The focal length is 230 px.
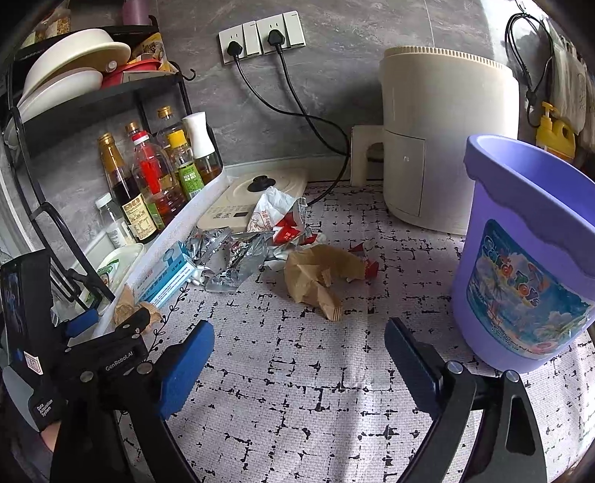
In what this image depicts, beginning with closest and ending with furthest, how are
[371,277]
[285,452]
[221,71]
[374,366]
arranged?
[285,452], [374,366], [371,277], [221,71]

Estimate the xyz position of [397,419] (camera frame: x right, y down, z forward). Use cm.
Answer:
(7.8, 13.7, 12.8)

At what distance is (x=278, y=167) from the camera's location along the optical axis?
0.509 metres

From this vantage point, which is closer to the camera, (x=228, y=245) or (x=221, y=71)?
(x=228, y=245)

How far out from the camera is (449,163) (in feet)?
0.735

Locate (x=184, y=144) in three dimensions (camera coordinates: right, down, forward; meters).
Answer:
(-0.231, -0.203, 0.407)

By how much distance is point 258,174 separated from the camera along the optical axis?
1.661 ft

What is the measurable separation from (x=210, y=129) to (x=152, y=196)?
0.673 ft

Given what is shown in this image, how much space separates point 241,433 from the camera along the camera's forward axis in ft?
0.452

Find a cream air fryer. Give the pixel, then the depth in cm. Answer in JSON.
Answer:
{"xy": [445, 140], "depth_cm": 21.0}

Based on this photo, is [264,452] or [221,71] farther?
[221,71]

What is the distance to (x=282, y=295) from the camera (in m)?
0.257

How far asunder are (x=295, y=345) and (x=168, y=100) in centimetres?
60.5

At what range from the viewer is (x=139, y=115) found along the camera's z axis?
0.451 meters

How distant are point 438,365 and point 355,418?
0.369 ft

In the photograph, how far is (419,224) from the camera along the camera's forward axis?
296 mm

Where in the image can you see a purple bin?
(532, 254)

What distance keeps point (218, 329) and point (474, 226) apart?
0.265 m

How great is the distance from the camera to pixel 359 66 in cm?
34.6
